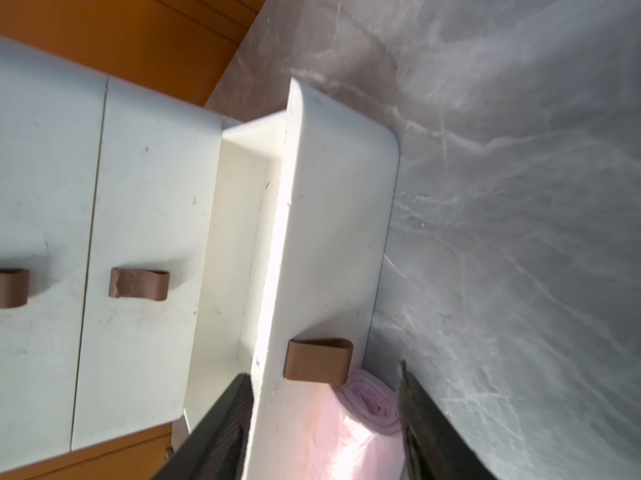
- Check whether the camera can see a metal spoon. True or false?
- false
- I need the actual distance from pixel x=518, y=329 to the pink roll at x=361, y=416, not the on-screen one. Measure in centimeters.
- 8.3 cm
